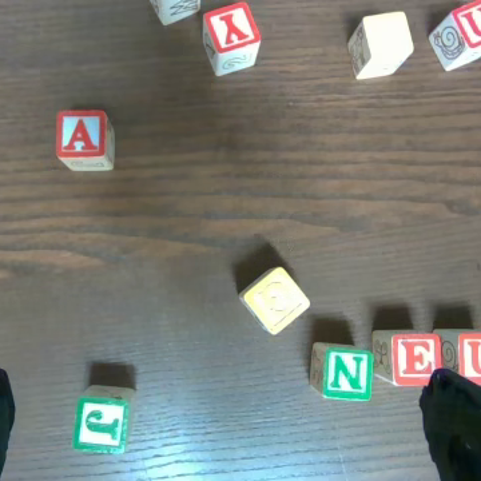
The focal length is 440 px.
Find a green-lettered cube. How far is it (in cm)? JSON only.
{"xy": [342, 365], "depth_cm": 25.8}
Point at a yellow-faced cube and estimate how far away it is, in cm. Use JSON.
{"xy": [274, 299], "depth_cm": 26.0}
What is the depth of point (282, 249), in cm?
29.5
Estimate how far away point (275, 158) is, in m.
0.301
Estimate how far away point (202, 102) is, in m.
0.303
